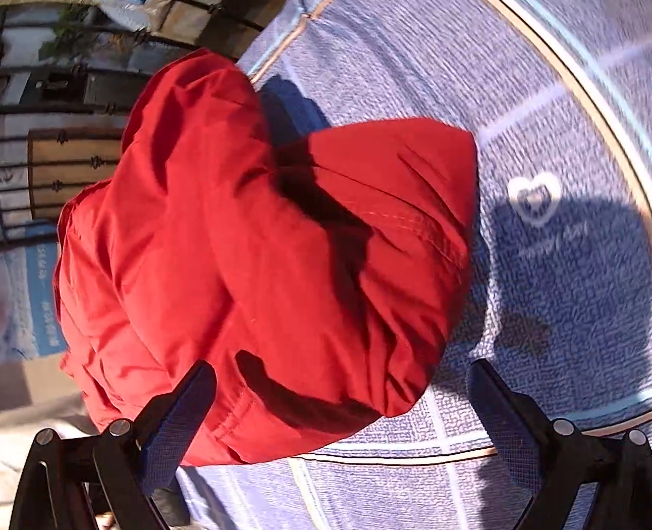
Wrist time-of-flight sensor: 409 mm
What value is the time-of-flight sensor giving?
409 mm
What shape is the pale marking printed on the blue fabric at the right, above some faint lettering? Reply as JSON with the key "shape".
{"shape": "heart"}
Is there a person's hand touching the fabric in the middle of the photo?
No, there isn't.
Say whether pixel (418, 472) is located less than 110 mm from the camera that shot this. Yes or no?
No.
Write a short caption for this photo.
Crumpled red garment between gripper fingers
